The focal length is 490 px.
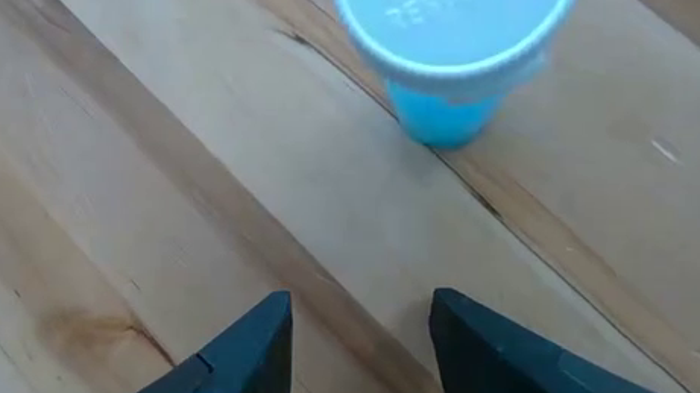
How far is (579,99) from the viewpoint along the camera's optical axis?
0.358 ft

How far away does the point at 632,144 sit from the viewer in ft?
0.35

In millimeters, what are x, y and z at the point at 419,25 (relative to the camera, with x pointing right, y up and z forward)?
(7, 18, 54)

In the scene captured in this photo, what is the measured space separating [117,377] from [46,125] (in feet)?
0.23

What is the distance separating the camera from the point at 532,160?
0.11m

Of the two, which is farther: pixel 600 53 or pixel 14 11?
pixel 14 11

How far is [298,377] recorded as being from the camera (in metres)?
0.12

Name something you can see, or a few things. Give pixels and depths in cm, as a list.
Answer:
- blue bottle (459, 20): 5.4 cm

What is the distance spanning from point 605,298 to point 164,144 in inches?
4.34

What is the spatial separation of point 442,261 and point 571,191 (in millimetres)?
31

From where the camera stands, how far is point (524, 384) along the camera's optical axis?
67 millimetres

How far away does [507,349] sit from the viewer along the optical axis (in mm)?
75

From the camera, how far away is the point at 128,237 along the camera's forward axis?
0.414 ft

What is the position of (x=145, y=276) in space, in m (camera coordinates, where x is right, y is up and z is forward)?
(-0.054, -0.021, 0.125)

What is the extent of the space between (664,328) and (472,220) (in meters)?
0.04

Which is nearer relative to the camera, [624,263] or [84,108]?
[624,263]

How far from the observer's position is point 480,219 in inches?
4.40
